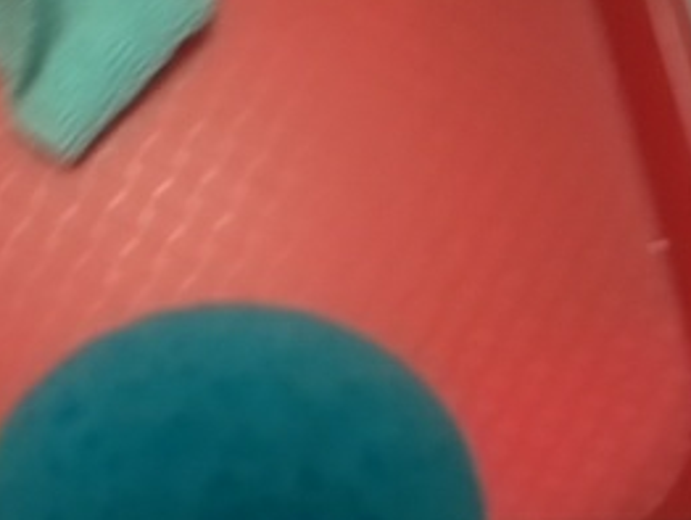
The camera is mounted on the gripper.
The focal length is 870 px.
(1) Please report the distance between the lens and the spot at <27, 170>. I need it in meters. Digits only.
Solution: 0.209
(2) Please report the distance between the lens and the spot at <642, 455>. I need it in meters. Digits only.
Solution: 0.225
(3) Please report the distance between the lens and the spot at <296, 69>. I need it in meters. Digits only.
Solution: 0.224
(4) Please report the distance between the lens and the spot at <151, 88>. I need it in meters. Digits only.
Solution: 0.217
